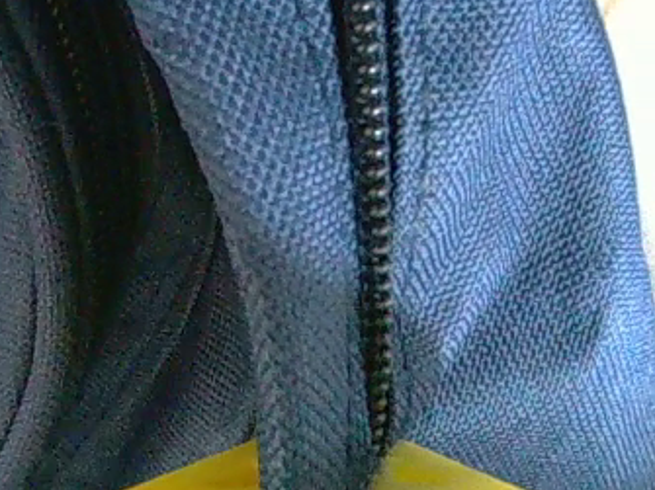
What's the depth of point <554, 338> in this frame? About 10.9 centimetres.
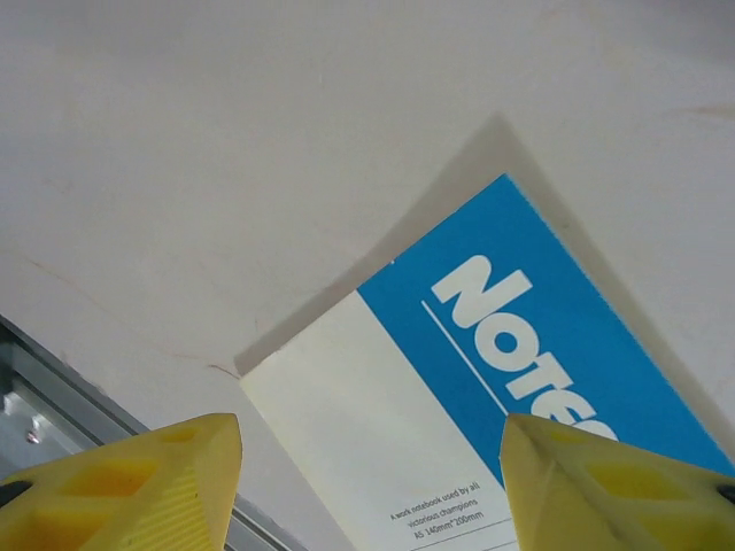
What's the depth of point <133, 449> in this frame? About 7.4 centimetres.
